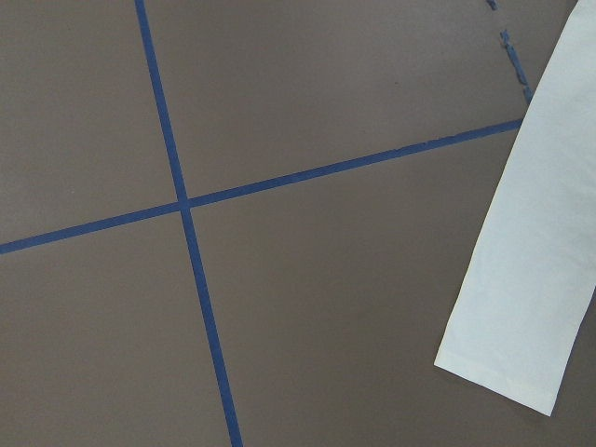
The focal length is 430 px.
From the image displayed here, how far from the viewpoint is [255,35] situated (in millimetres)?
487

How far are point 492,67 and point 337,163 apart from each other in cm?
21.7

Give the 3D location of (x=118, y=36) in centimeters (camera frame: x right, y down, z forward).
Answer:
(-19.9, -20.9, 47.8)

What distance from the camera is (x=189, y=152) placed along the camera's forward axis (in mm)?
454

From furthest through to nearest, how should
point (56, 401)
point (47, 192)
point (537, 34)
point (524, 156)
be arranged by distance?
point (537, 34) > point (524, 156) > point (47, 192) > point (56, 401)

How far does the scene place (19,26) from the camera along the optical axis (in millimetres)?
473

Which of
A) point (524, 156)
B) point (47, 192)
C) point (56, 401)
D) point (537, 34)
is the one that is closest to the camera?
point (56, 401)

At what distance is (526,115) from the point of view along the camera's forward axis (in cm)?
48.3

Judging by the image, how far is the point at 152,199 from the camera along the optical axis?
0.442 meters

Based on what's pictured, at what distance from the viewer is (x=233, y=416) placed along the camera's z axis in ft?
1.321

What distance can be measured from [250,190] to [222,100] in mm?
106

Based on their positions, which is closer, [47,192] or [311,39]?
[47,192]

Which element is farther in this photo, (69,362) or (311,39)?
(311,39)

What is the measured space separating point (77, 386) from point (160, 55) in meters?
0.348

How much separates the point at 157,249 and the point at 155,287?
1.49 inches

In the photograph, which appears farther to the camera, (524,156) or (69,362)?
(524,156)

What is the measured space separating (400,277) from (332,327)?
86 millimetres

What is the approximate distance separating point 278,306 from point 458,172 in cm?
23.8

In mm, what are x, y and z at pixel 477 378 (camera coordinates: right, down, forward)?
(174, 148, 420)

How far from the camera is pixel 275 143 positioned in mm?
461

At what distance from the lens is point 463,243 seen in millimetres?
449

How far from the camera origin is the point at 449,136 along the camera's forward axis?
1.552 ft

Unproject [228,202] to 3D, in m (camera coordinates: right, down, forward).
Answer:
(-0.072, -0.024, 0.445)
